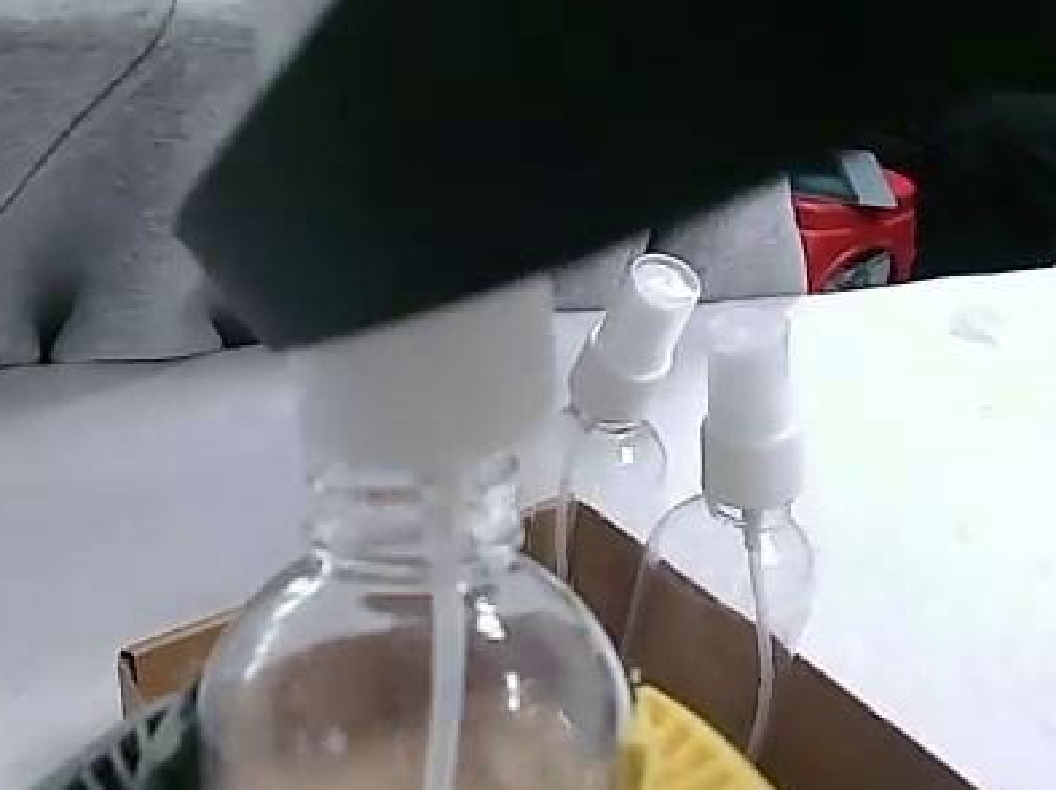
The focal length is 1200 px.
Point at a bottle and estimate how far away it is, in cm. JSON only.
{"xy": [733, 542], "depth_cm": 28.1}
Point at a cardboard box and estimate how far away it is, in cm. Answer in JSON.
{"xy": [821, 751], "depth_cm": 31.1}
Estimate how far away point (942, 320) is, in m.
0.595
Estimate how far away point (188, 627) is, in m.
0.303
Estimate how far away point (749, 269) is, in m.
0.567
